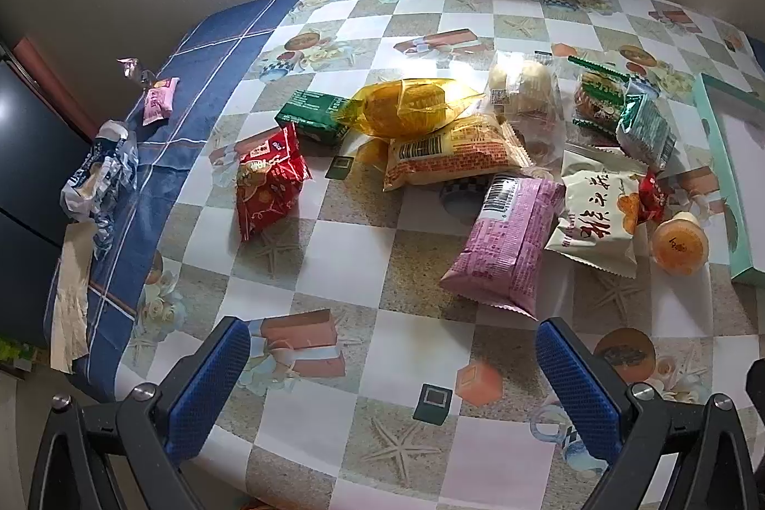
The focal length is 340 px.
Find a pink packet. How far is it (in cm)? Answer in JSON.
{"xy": [509, 246], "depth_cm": 19.4}
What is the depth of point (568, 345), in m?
0.088
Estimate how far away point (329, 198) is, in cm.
28.1
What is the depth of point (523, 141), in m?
0.270
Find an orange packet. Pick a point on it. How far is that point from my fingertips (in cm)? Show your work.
Where the fingertips would meet: at (390, 310), depth ≈ 13.1 cm
Orange packet: at (447, 155), depth ≈ 23.2 cm
Ahead = object depth − fingertip depth = 23.2 − 13.1 = 10.1 cm
Right of the fingertips ≈ 4.0 cm
Down from the fingertips ≈ -8.2 cm
Straight-line distance = √(ahead² + right² + down²) = √(10.1² + 4.0² + (-8.2)²) = 13.6 cm
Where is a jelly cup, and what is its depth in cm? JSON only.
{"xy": [679, 244], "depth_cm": 17.7}
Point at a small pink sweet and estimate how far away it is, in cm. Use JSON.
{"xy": [159, 99], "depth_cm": 38.8}
